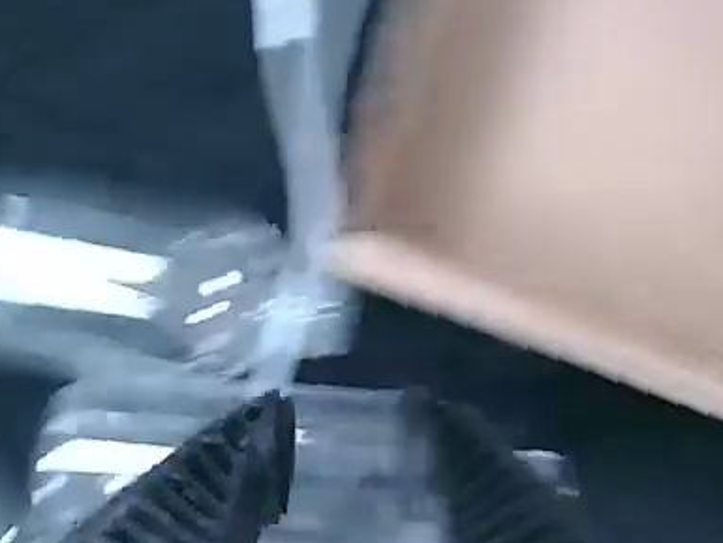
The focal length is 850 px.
Please tell me the depth of the spot at pixel [449, 222] as seen from the camera. I need it in centimeters. Number only.
Answer:
19.7
camera to the spot at pixel [646, 433] distance pls
I need it in centimeters. Number only.
Answer:
20.9
Are the camera and the spot at pixel [453, 346] separated by more than 40 centimetres?
Answer:
No.
